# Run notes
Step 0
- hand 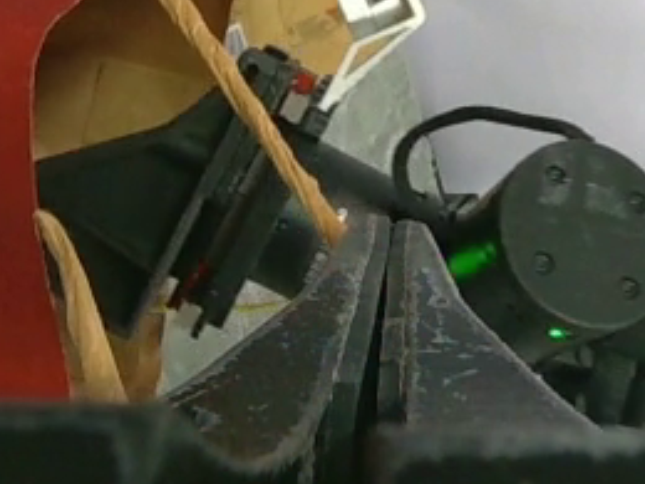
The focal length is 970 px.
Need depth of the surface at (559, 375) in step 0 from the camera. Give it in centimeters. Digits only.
33.7
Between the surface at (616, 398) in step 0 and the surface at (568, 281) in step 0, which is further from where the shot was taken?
surface at (616, 398) in step 0
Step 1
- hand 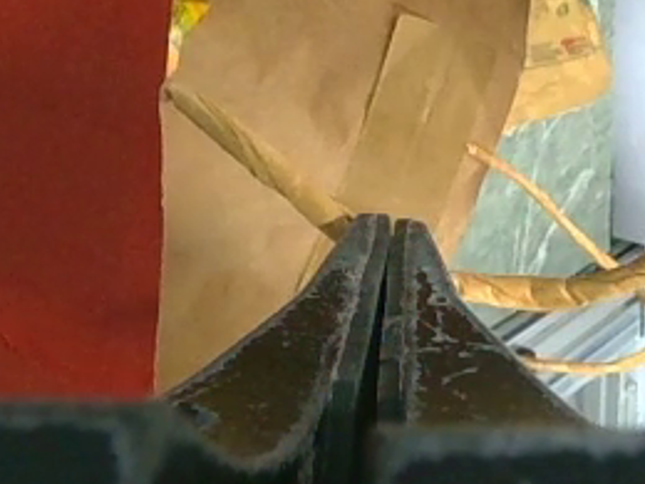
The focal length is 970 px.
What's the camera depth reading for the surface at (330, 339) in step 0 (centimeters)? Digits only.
9.9
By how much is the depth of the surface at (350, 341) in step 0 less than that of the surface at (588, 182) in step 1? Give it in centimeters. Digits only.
69.4
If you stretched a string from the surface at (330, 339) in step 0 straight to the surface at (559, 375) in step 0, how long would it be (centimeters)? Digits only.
25.5
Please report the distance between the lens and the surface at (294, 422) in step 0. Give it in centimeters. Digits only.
7.8
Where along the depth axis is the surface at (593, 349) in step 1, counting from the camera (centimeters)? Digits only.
85.3
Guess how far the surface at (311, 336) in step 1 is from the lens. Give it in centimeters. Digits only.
10.0
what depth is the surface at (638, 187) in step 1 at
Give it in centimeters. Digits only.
86.1
